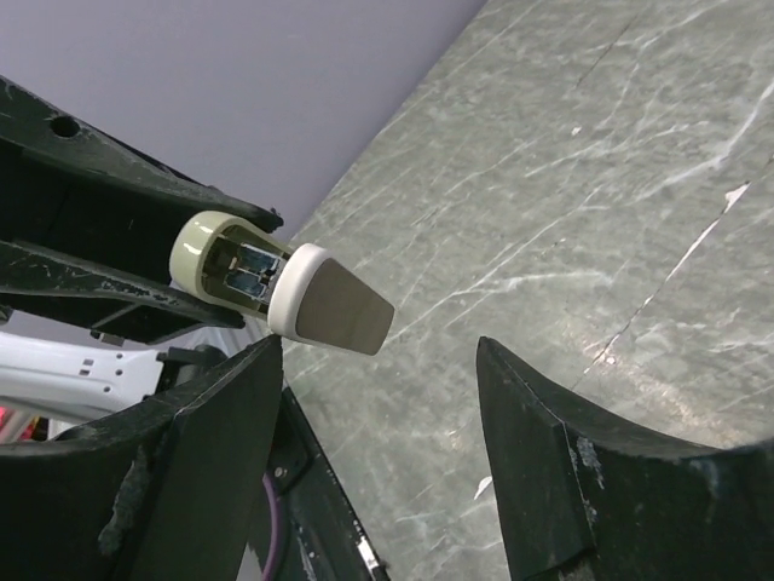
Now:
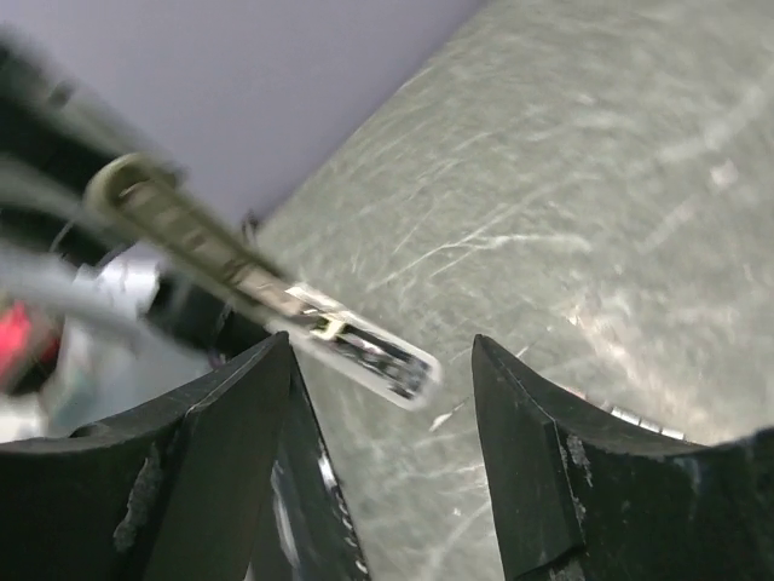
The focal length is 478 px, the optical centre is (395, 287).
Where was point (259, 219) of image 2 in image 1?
hidden
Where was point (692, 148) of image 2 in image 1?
[697, 169]
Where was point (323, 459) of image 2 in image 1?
[361, 540]
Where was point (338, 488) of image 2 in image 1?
[381, 570]
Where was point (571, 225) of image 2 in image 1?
[586, 260]
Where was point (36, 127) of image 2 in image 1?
moved
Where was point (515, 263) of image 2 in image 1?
[535, 304]
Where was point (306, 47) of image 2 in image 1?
[280, 106]
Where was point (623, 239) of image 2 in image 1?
[645, 268]
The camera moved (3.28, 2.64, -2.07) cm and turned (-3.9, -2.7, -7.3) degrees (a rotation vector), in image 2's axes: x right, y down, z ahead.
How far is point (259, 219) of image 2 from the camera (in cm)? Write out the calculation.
Same point in image 1: hidden, so can't triangulate
Estimated depth ~ 82.6 cm
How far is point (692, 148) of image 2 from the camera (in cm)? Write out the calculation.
Same point in image 1: (697, 169)
Lens distortion: small
Corrected for the turn = (697, 169) rotated by (3.9, 2.7, 7.3) degrees = (751, 173)
Parallax in x = 751 - 692 = 59 px
Pixels from centre = 751 - 395 = 356 px
Depth = (focal length * move right - pixels from centre * move ahead) / parallax = (478 * 3.28 - 356 * (-2.07)) / 59 = (1567.84 - (-736.92)) / 59 = 2304.76 / 59 = 39.1 cm
